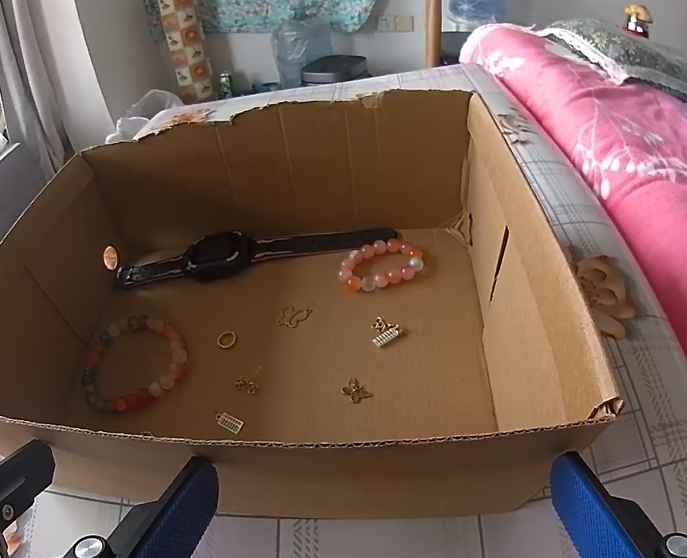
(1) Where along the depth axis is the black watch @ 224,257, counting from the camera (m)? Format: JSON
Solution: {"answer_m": 0.298}
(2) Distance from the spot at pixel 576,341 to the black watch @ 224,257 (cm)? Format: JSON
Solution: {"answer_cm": 24.8}
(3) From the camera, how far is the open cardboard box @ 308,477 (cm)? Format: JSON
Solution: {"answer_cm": 11.5}
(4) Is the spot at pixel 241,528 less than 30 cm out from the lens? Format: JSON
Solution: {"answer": true}
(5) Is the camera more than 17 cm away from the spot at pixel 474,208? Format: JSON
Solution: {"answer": true}
